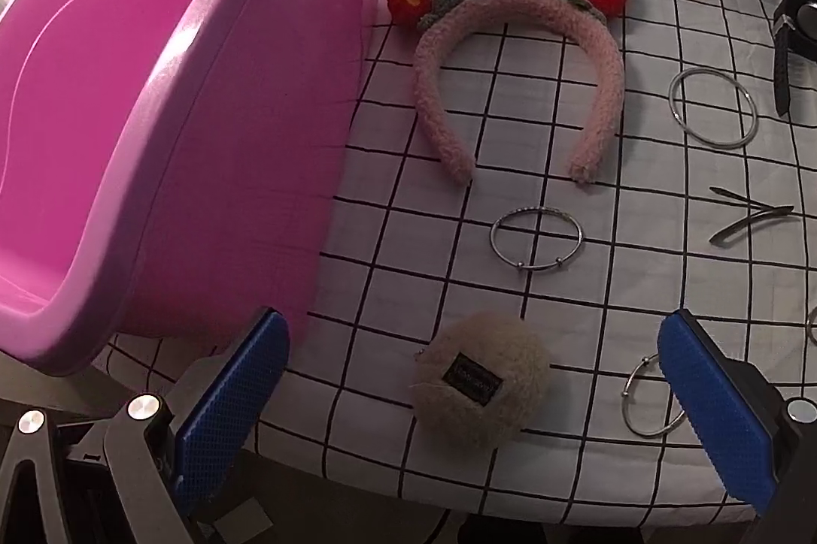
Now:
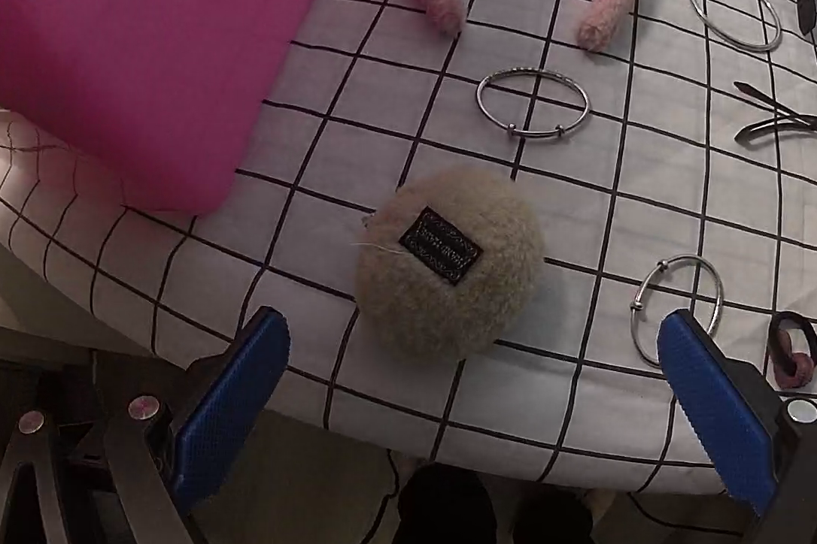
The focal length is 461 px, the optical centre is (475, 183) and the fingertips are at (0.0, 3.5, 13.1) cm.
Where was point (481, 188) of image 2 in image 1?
[498, 332]
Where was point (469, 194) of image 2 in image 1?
[490, 338]
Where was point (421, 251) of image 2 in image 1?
[459, 384]
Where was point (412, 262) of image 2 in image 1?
[453, 392]
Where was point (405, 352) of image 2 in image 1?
[454, 447]
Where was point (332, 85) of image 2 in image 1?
[373, 236]
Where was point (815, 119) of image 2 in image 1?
[785, 207]
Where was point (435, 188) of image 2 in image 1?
[464, 334]
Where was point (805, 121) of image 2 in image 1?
[776, 211]
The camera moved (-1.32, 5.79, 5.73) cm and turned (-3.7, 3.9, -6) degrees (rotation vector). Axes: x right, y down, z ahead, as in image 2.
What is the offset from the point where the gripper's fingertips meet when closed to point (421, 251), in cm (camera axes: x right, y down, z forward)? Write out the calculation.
Same point in image 1: (459, 384)
Lens distortion: too large to triangulate
Estimated depth ≈ 15.6 cm
Right of the camera = (x - centre x) × depth / focal length = (421 - 475) × 15.6 / 461 = -1.8 cm
Down from the camera = (y - centre y) × depth / focal length = (251 - 183) × 15.6 / 461 = 2.3 cm
From the fingertips = (right, down, depth) - fingertips = (-1.8, 2.3, 15.6) - (0.0, 3.5, 13.1) = (-1.8, -1.2, 2.5) cm
Between the fingers? no
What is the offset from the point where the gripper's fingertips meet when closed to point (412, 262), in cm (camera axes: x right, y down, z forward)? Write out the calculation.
Same point in image 1: (453, 392)
Lens distortion: too large to triangulate
Estimated depth ≈ 15.4 cm
Right of the camera = (x - centre x) × depth / focal length = (412 - 475) × 15.4 / 461 = -2.1 cm
Down from the camera = (y - centre y) × depth / focal length = (262 - 183) × 15.4 / 461 = 2.6 cm
From the fingertips = (right, down, depth) - fingertips = (-2.1, 2.6, 15.4) - (0.0, 3.5, 13.1) = (-2.1, -0.9, 2.3) cm
Between the fingers? no
